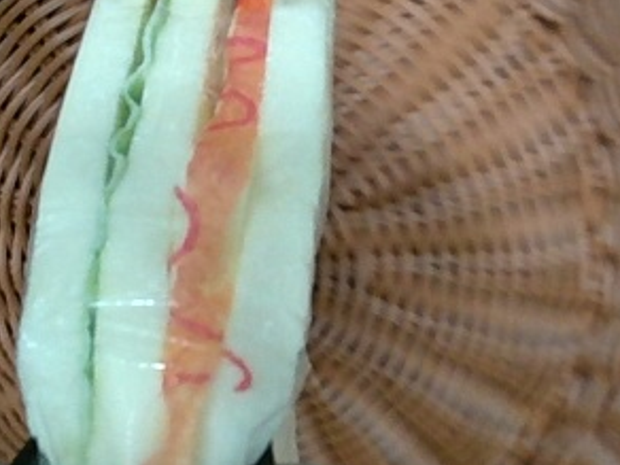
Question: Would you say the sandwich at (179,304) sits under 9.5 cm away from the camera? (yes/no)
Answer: No

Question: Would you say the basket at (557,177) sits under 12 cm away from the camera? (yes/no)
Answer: No

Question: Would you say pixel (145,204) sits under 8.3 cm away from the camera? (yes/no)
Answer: No

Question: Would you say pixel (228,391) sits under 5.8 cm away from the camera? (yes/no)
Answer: No

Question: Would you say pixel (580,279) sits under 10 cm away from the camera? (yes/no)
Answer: No

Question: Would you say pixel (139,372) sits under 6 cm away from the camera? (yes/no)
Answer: No

